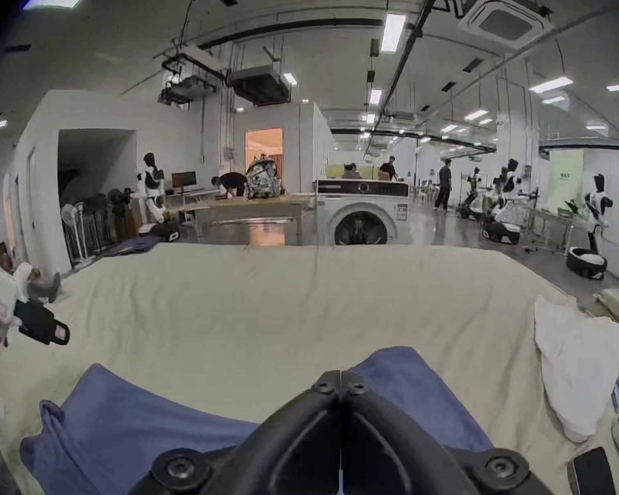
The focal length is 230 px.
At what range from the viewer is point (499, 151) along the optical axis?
462.5 cm

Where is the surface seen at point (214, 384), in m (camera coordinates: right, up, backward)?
(-0.152, -0.203, -0.296)

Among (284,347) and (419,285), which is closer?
(284,347)

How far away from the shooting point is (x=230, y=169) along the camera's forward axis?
6208 mm

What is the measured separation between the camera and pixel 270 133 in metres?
6.150

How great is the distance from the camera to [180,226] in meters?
3.897

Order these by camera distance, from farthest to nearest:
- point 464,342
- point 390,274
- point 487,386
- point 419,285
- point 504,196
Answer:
point 504,196 → point 390,274 → point 419,285 → point 464,342 → point 487,386

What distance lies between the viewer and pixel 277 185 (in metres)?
1.468

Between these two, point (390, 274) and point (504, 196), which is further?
point (504, 196)

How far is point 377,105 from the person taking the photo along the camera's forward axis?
648.7 centimetres

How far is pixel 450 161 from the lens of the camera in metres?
5.879

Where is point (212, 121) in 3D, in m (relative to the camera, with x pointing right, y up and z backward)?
(-2.677, 3.419, -5.416)

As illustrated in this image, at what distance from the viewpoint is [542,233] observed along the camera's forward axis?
332.0 cm

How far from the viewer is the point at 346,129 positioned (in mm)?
6985

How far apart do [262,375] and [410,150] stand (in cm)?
754.9

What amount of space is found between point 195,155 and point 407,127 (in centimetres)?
647.6

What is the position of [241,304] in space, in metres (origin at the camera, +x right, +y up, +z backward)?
(-0.162, -0.130, -0.518)

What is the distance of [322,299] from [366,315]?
11.5 centimetres

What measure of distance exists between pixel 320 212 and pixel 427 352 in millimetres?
1216

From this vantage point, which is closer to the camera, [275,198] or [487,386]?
[487,386]

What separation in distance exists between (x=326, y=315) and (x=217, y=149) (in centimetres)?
636.5

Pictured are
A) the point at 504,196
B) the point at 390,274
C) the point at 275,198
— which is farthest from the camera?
the point at 504,196

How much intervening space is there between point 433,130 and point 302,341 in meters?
8.196
